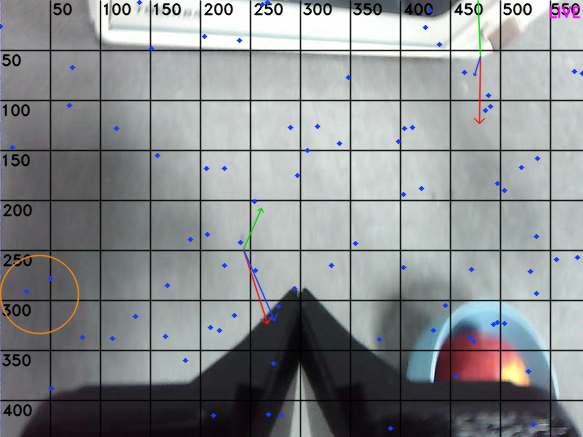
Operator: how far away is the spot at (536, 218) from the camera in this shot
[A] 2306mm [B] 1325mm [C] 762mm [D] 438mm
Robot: [D] 438mm
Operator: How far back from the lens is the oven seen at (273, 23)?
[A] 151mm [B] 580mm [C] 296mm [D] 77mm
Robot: [C] 296mm
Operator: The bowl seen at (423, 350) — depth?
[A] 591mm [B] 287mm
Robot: [B] 287mm
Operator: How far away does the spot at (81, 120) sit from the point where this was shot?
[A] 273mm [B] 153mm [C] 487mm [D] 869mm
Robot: [A] 273mm
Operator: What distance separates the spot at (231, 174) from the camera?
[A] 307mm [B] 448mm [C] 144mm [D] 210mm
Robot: [A] 307mm
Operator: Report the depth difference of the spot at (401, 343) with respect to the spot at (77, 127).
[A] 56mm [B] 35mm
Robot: [A] 56mm
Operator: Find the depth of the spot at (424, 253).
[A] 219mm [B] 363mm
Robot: [B] 363mm
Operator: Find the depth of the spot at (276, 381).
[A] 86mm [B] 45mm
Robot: [A] 86mm
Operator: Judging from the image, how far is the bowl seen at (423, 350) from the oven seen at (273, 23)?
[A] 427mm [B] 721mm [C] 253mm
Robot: [C] 253mm
